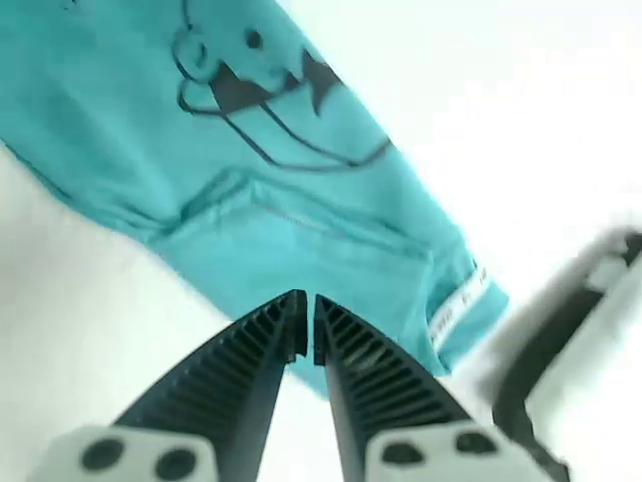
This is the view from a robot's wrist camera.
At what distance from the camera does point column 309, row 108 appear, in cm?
About 22.9 cm.
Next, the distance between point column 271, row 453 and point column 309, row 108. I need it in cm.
About 18.5 cm.
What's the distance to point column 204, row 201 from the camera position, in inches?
About 8.8 in.
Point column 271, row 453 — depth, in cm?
About 24.8 cm.
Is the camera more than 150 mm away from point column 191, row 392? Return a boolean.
False
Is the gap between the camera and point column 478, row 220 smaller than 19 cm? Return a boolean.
False
